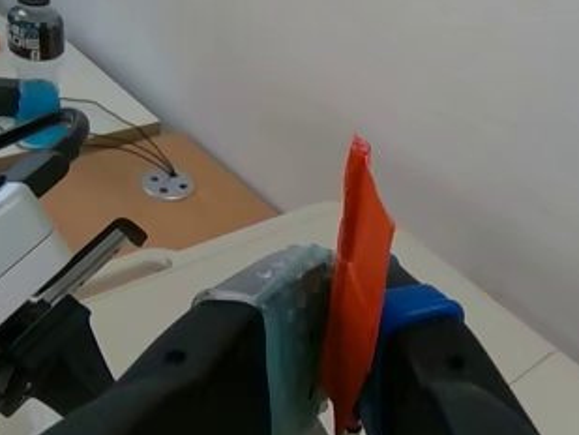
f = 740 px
### which one closer to camera, point (238, 310) or point (115, 25)?
Options: point (238, 310) | point (115, 25)
point (238, 310)

### How far are point (34, 34) and point (310, 19) from each other?
Options: 0.37 m | 0.62 m
0.37 m

### Does point (484, 42) appear closer to the camera than point (162, 0) in this picture?
Options: Yes | No
Yes

### distance point (484, 42) and point (162, 0)
Options: 0.60 m | 0.42 m
0.60 m

### What distance separates point (238, 310) from point (450, 182)?
Options: 0.77 m | 1.29 m
0.77 m

### Can you tell if point (450, 182) is closer to the camera than point (34, 34)?
Options: No | Yes
Yes

